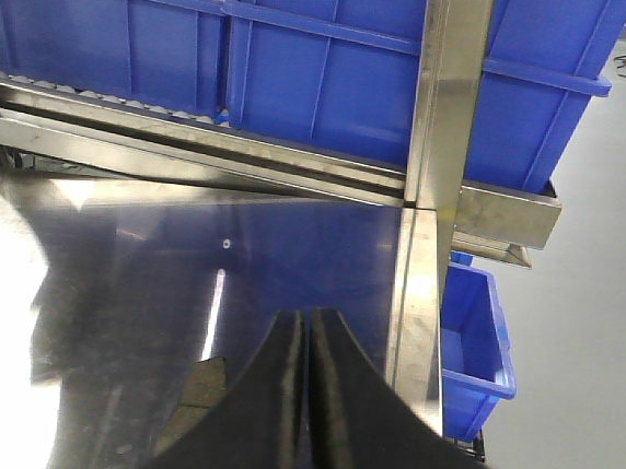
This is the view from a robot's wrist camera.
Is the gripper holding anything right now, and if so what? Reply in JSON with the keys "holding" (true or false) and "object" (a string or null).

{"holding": false, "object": null}

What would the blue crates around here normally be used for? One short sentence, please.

They are normally used for storing and carrying things.

depth from camera for point column 335, row 37
(in centimetres)

64.6 centimetres

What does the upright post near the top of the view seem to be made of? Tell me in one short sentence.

It seems to be made of metal.

